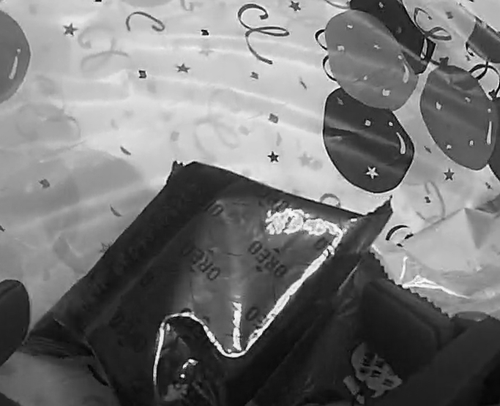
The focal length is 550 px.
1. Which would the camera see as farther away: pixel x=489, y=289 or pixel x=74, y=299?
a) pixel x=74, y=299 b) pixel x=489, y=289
b
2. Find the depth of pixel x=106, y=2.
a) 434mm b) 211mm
b
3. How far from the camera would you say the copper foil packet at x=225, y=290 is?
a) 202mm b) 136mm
b
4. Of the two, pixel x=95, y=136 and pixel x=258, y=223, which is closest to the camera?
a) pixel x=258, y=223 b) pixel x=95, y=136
a
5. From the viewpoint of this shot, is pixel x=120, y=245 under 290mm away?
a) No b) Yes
b
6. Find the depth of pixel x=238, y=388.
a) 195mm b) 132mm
b
